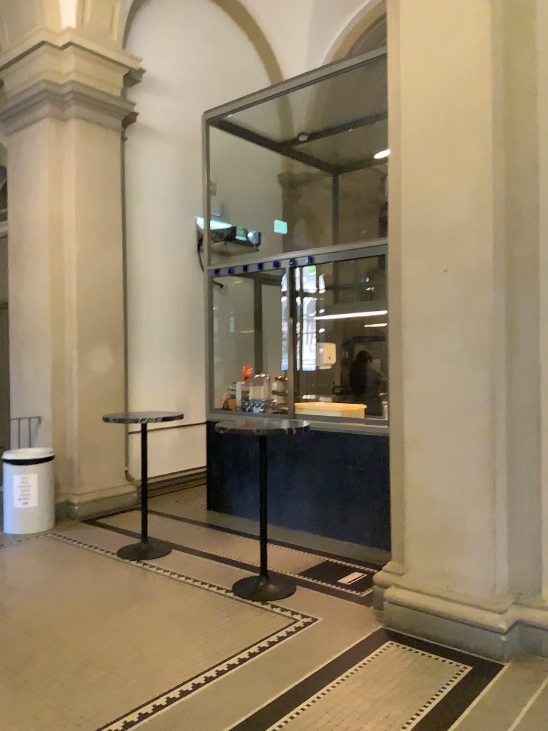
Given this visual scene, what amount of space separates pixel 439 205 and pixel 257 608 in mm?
2642

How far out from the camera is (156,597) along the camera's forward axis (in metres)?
3.96

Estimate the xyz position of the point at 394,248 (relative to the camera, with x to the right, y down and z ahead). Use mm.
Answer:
(729, -656, 3660)

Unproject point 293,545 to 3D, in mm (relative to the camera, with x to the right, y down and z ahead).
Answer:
(173, 1537, 4977)

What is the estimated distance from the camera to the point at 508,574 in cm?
331

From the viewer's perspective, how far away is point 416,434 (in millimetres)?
3486

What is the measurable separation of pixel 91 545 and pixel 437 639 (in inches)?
115

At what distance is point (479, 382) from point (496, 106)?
1497 millimetres

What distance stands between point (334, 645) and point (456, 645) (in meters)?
0.65

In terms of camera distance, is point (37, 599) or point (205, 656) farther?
point (37, 599)

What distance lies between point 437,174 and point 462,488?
5.75ft

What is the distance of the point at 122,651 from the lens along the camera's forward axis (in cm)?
323

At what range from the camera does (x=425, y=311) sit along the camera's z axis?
11.4 ft

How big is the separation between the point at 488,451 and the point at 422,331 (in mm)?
749

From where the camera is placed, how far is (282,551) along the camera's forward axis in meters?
4.84

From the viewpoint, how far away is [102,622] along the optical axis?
3580 mm

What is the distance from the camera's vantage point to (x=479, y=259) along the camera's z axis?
3270 mm

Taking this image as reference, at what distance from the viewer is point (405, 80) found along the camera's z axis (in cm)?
356

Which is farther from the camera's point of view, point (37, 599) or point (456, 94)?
point (37, 599)

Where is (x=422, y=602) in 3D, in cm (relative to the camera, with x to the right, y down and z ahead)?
(84, 137, 340)
